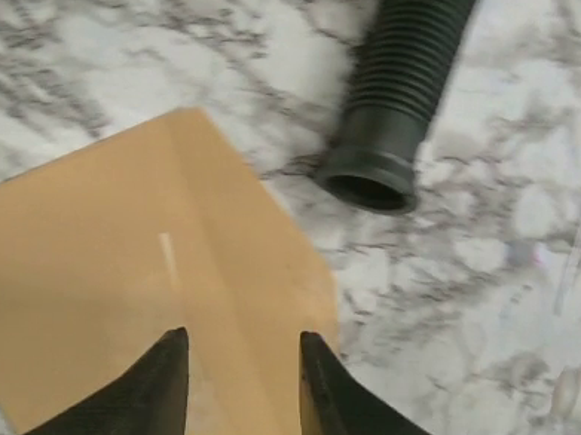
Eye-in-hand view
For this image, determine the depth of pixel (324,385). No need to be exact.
10 cm

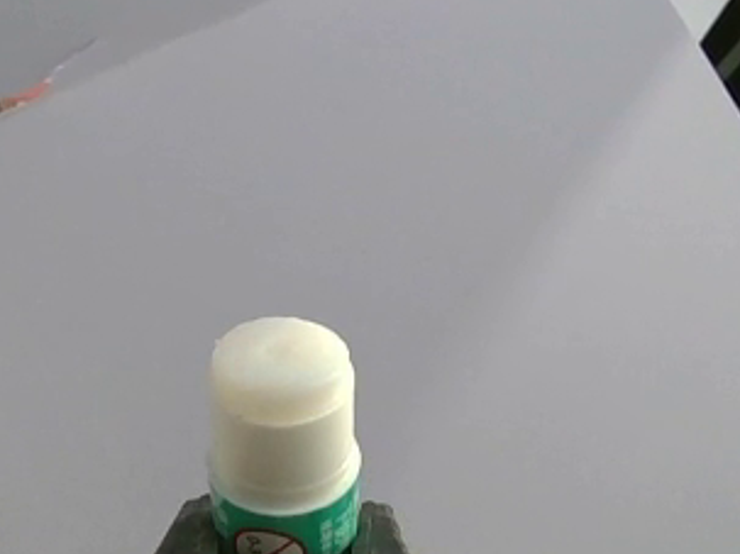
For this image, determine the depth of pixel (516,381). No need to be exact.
81 cm

